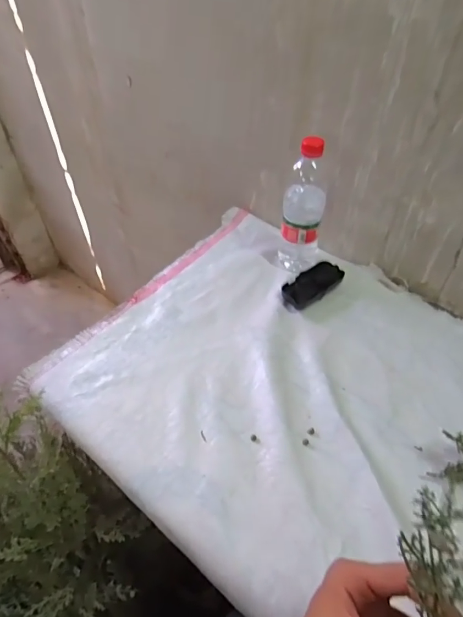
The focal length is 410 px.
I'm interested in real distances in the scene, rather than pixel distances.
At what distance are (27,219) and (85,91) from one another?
0.797m

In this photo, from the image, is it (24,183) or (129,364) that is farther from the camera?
(24,183)

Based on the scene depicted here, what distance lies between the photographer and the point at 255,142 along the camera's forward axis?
72.7cm

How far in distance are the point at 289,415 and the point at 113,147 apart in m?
0.813

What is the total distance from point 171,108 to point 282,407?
0.618m

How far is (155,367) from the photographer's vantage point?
0.585 meters

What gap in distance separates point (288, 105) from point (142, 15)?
326 millimetres

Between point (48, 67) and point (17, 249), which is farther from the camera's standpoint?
point (17, 249)

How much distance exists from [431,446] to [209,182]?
64.8 centimetres

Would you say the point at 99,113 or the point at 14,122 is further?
the point at 14,122

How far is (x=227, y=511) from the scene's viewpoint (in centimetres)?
45.4

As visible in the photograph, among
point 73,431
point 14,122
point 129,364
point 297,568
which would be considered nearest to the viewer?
point 297,568

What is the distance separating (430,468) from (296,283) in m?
0.323

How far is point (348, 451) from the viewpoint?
1.634 feet

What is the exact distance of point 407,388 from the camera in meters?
0.563

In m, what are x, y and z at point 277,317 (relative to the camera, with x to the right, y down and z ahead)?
(0.072, 0.013, 0.641)

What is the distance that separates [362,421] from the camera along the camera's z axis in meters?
0.533

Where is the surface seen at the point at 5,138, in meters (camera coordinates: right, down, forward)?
(-0.764, -0.573, 1.393)

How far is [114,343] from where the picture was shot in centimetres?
61.2

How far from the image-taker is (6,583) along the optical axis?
1.985ft

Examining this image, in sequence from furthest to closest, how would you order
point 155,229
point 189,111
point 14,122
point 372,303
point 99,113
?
point 14,122 > point 155,229 > point 99,113 > point 189,111 > point 372,303

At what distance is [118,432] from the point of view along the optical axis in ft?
1.707

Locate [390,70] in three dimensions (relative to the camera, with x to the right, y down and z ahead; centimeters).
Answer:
(20.2, -30.2, 52.3)
